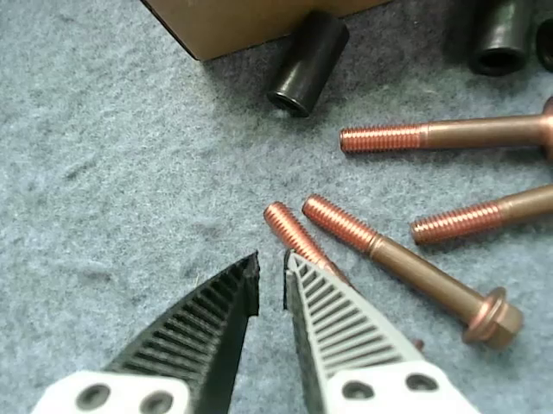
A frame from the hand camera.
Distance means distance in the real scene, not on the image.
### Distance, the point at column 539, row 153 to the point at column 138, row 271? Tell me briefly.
Just about 0.153 m.

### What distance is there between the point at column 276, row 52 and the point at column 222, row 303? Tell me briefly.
I get 0.104 m.

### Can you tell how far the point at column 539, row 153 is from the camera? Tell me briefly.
Close to 0.131 m.

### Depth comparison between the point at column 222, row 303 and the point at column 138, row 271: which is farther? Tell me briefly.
The point at column 138, row 271 is further away.

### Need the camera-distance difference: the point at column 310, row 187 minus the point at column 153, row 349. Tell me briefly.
That's about 0.059 m.

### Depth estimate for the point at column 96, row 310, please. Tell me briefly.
Roughly 0.160 m.

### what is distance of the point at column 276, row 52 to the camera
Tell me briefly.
Estimated at 0.158 m.

